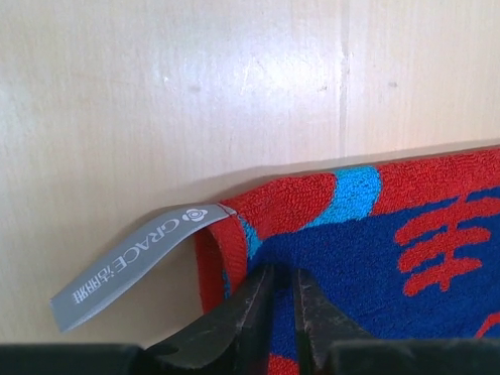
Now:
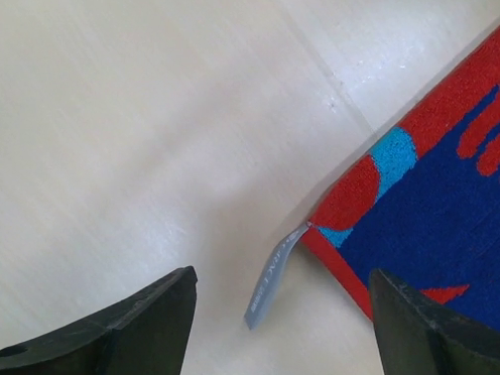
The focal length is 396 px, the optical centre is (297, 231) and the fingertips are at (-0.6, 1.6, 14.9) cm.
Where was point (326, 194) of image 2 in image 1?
[266, 185]
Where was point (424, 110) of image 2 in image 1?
[407, 172]
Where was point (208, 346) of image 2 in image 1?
out of view
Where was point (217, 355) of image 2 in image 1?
out of view
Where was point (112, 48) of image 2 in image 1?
out of view
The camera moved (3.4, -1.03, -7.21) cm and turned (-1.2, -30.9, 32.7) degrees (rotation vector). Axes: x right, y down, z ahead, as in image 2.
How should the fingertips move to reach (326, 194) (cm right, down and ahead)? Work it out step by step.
Match in image 1: (266, 185)
Lens distortion: small
With the camera's turn undone = (266, 185) rotated by (1.2, 30.9, -32.7) degrees = (455, 134)
Shift in x = 455 - 326 = 129 px
Pixels from centre = 455 - 297 = 158 px
Depth = (focal length × move right - pixels from centre × move ahead) / shift = (396 × 3.4 - 158 × (-7.21)) / 129 = (1346.4 - (-1139.18)) / 129 = 2485.58 / 129 = 19.3 cm
Right of the camera = (x - centre x) × depth / focal length = (326 - 297) × 19.3 / 396 = 1.4 cm
Down from the camera = (y - centre y) × depth / focal length = (194 - 231) × 19.3 / 396 = -1.8 cm
Offset = (right, down, depth) - fingertips = (1.4, -1.8, 19.3) - (-0.6, 1.6, 14.9) = (2.0, -3.4, 4.4) cm
Between the fingers? no
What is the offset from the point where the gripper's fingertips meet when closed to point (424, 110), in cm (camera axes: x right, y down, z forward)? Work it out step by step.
Match in image 1: (407, 172)
Lens distortion: small
With the camera's turn undone = (407, 172) rotated by (1.2, 30.9, -32.7) degrees = (616, 1)
Shift in x = 616 - 424 = 192 px
Pixels from centre = 616 - 297 = 319 px
Depth = (focal length × move right - pixels from centre × move ahead) / shift = (396 × 3.4 - 319 × (-7.21)) / 192 = (1346.4 - (-2299.99)) / 192 = 3646.39 / 192 = 19.0 cm
Right of the camera = (x - centre x) × depth / focal length = (424 - 297) × 19.0 / 396 = 6.1 cm
Down from the camera = (y - centre y) × depth / focal length = (110 - 231) × 19.0 / 396 = -5.8 cm
Offset = (right, down, depth) - fingertips = (6.1, -5.8, 19.0) - (-0.6, 1.6, 14.9) = (6.7, -7.4, 4.1) cm
Between the fingers? no
